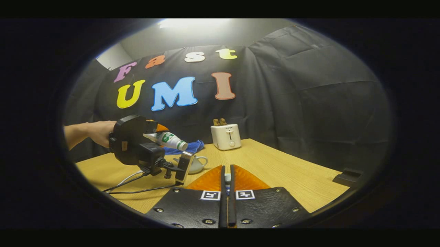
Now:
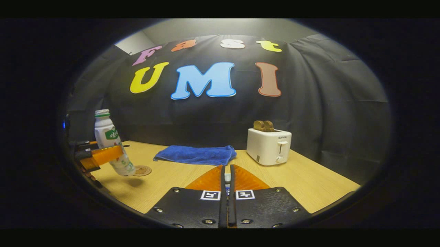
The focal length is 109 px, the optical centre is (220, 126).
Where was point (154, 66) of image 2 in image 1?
[134, 84]
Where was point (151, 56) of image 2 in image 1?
[129, 73]
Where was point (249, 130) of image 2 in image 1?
[211, 127]
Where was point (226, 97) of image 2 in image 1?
[191, 105]
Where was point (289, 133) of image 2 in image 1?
[235, 125]
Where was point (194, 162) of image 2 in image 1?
[173, 154]
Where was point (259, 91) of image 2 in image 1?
[216, 97]
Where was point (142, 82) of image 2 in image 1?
[126, 98]
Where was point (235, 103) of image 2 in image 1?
[199, 108]
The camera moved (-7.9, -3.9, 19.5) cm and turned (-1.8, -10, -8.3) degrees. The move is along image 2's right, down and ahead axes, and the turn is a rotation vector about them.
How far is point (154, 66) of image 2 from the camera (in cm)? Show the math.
In image 1: (134, 84)
Lens distortion: too large to triangulate
Estimated depth ≈ 61.0 cm
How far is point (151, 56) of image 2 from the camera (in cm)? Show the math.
In image 1: (129, 73)
Lens distortion: too large to triangulate
Estimated depth ≈ 62.3 cm
